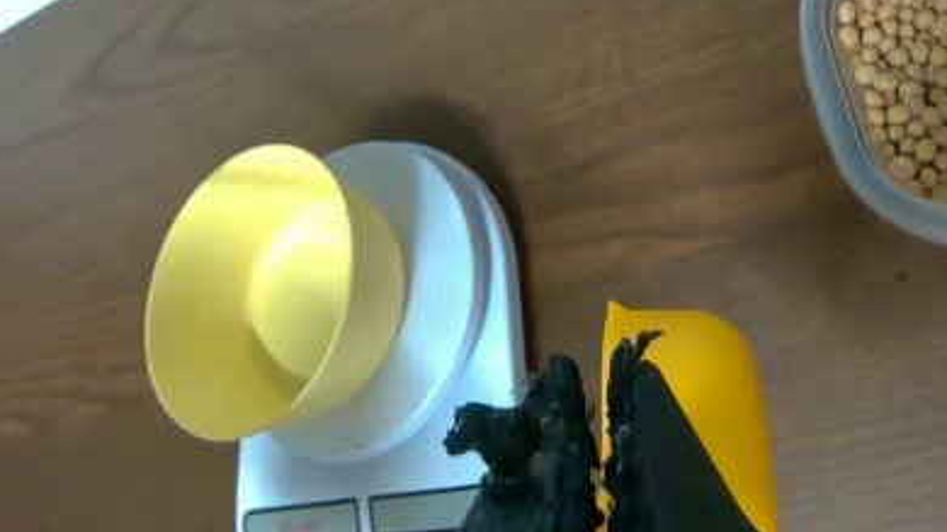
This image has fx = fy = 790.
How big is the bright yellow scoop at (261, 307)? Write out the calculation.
True size ≈ 12.0 cm
Opposite edges: (168, 415), (358, 196)
Size in pixels = sqrt((358 - 168)^2 + (415 - 196)^2) = 290 px
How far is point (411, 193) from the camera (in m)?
0.347
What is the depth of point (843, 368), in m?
0.282
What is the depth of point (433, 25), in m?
0.433
